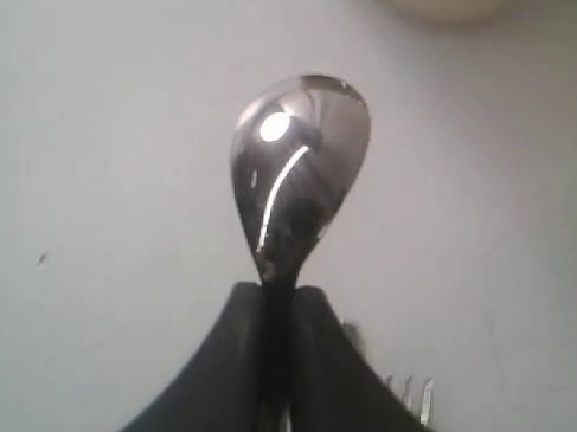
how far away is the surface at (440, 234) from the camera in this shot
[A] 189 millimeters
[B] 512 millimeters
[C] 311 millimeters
[C] 311 millimeters

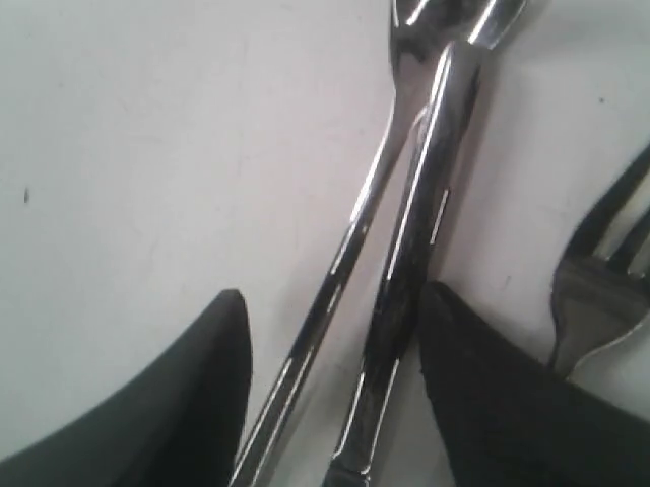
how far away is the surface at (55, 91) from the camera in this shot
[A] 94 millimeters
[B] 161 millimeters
[B] 161 millimeters

